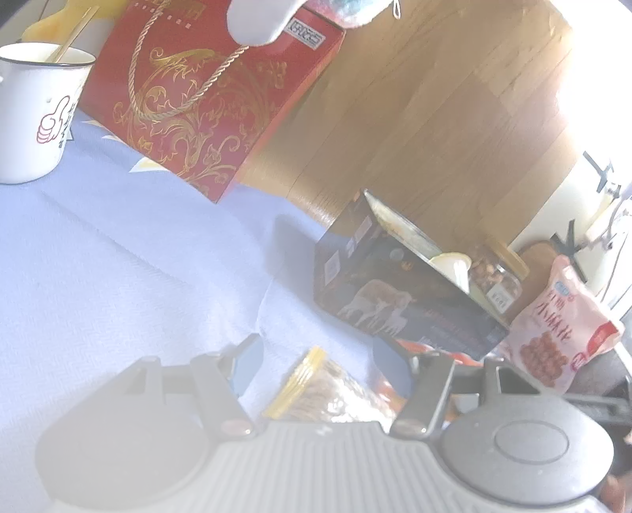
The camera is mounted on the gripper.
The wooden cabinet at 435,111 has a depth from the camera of 32 centimeters.
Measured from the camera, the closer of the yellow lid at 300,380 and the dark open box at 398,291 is the yellow lid.
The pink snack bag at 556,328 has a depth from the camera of 40 centimeters.
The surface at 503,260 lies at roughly 36 centimeters from the camera.
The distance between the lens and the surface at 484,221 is 41 centimeters.
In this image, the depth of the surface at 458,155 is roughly 35 centimeters.
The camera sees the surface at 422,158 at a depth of 36 centimeters.
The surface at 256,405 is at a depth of 13 centimeters.
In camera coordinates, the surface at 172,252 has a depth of 17 centimeters.
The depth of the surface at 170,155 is 22 centimeters.
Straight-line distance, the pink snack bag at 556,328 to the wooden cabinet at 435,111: 42 centimeters.
